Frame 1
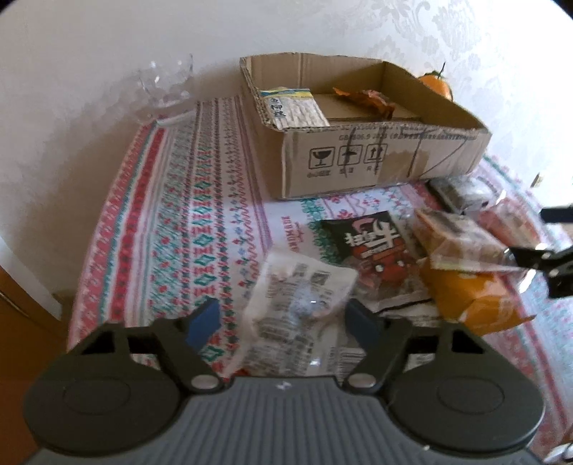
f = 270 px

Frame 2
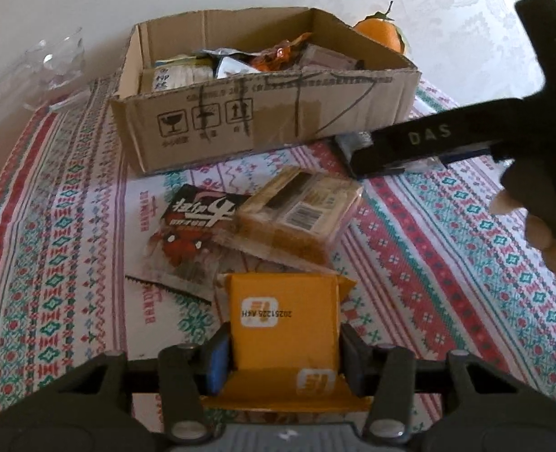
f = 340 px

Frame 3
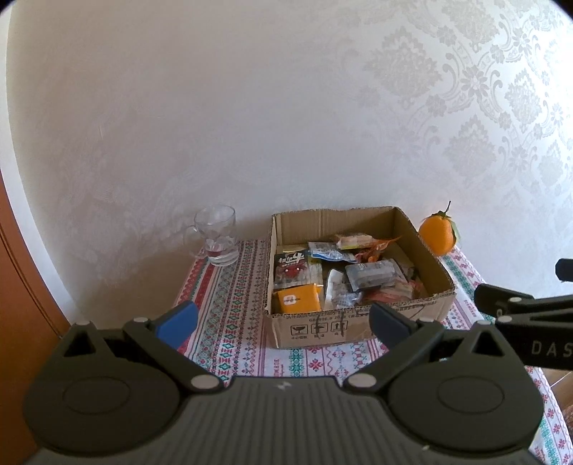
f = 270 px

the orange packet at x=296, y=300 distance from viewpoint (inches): 13.4
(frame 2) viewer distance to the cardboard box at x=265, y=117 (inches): 9.7
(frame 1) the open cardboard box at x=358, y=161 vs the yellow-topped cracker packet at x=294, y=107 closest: open cardboard box
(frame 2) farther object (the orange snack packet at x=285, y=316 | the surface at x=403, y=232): surface at x=403, y=232
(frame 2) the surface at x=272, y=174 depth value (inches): 10.0
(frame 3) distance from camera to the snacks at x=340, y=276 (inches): 15.7
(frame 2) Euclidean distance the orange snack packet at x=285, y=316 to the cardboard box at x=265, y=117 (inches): 6.6
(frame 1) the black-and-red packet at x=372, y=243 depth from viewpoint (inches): 7.1
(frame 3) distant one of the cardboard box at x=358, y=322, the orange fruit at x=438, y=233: orange fruit
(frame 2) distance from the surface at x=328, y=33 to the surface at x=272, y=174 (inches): 10.7
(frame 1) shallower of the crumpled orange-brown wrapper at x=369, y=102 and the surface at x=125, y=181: surface at x=125, y=181
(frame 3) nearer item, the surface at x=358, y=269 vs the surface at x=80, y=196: surface at x=358, y=269
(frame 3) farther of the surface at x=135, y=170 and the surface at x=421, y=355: surface at x=135, y=170
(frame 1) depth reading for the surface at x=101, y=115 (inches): 13.5
